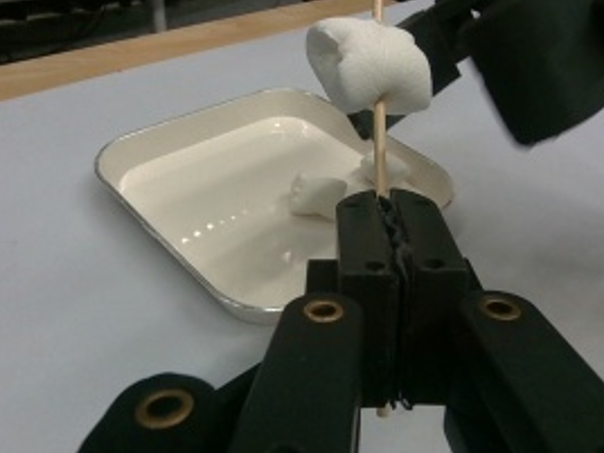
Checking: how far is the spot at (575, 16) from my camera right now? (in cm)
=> 7 centimeters
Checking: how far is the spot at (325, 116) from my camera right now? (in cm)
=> 32 centimeters
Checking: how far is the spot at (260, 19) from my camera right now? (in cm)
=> 52 centimeters
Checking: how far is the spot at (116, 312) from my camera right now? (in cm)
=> 21 centimeters
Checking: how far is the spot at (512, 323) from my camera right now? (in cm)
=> 7 centimeters
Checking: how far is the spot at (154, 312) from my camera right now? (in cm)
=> 21 centimeters
